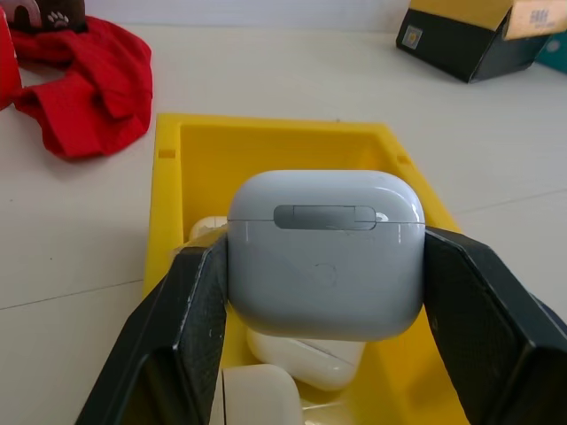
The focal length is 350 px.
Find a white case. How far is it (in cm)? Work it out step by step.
Pixel: (324, 255)
Edge pixels: (229, 255), (423, 255)
Apparent span = 423 - 229 = 194 px
True span ≈ 4.9 cm
Distance = focal length · true span / apparent span = 350 · 4.9 / 194 = 8.8 cm
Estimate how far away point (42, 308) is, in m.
0.183
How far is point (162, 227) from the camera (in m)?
0.134
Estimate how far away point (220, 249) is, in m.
0.088
